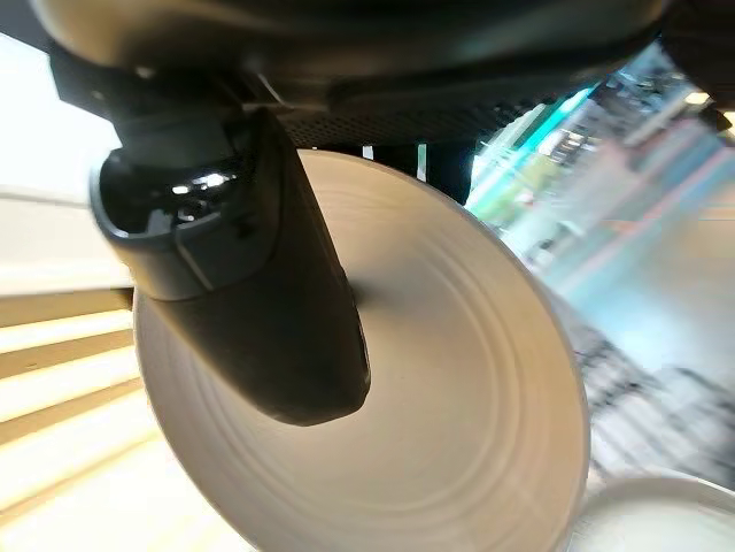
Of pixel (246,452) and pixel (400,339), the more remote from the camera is pixel (246,452).
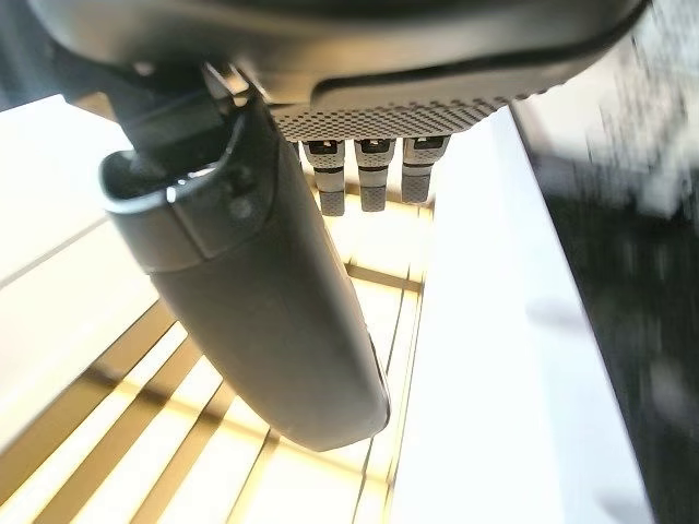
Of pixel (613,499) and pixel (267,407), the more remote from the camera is pixel (613,499).
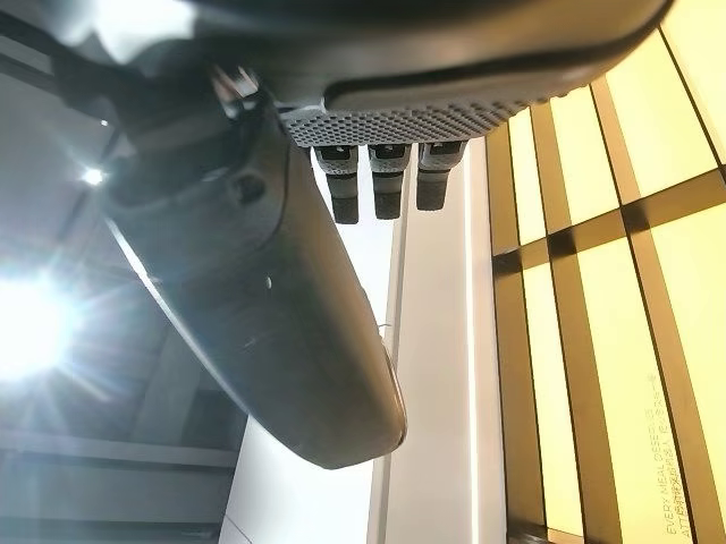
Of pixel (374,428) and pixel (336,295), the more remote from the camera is pixel (374,428).
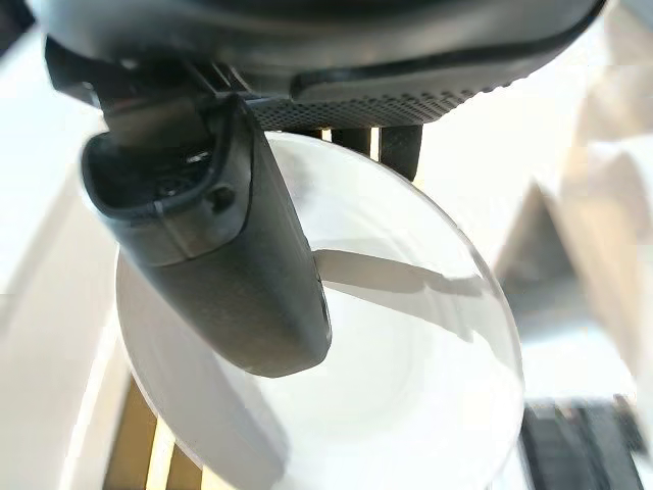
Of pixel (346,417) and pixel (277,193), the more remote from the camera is pixel (346,417).
